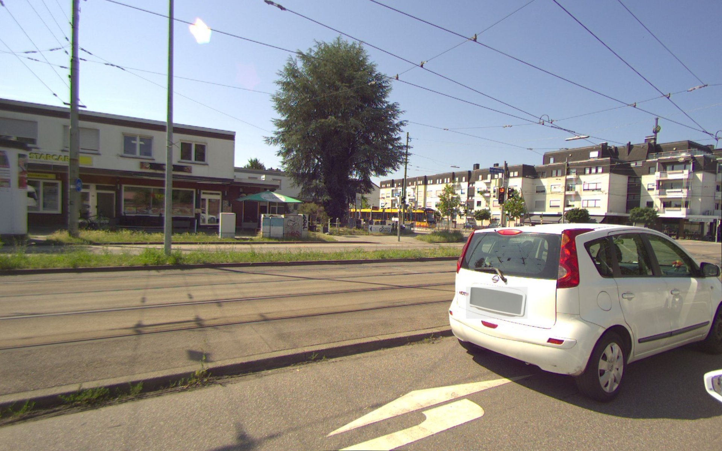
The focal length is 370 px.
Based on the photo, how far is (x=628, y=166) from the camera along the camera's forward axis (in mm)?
64068

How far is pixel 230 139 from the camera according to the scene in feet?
87.1

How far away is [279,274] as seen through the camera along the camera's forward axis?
9.13m

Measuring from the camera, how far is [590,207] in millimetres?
63611

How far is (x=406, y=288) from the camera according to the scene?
7928mm

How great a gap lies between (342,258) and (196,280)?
503cm

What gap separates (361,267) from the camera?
10.7m

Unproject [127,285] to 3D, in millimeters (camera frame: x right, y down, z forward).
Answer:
(-4558, 1070, 7149)

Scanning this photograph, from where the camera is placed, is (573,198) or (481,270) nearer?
(481,270)

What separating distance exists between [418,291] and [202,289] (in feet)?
13.9

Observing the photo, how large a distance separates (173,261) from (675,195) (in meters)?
73.1

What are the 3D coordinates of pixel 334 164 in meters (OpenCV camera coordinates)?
(-2.92, -6.20, 37.56)

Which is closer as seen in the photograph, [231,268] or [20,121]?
[231,268]

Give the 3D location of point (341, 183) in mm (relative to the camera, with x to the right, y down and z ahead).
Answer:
(-2340, -4402, 38283)

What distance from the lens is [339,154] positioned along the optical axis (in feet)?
124

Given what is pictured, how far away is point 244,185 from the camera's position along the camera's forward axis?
99.5 feet

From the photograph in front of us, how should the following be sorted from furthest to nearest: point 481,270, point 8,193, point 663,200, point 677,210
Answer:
1. point 663,200
2. point 677,210
3. point 8,193
4. point 481,270

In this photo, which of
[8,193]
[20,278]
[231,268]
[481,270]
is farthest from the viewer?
[8,193]

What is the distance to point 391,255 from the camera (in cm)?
1316

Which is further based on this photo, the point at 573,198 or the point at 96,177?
the point at 573,198

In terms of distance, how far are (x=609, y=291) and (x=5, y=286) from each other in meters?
9.30

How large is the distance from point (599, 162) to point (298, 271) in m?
68.1

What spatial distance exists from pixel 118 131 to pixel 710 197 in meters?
79.6
